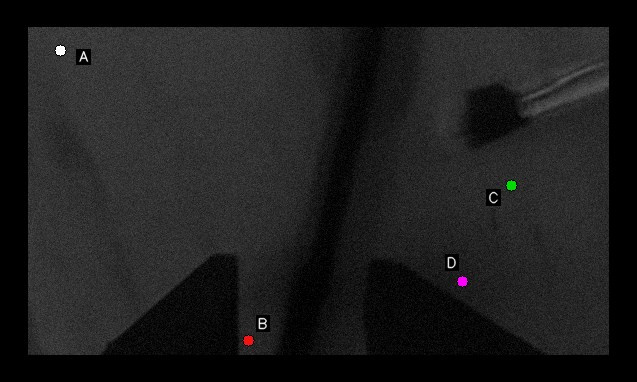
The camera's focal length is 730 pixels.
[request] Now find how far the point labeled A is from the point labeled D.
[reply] about 7.2 centimeters
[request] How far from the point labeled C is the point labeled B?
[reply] about 4.6 centimeters
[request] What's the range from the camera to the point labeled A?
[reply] about 11.0 centimeters
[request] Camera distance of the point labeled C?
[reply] about 11.3 centimeters
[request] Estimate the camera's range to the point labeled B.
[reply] about 11.2 centimeters
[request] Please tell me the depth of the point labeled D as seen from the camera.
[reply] about 11.3 centimeters
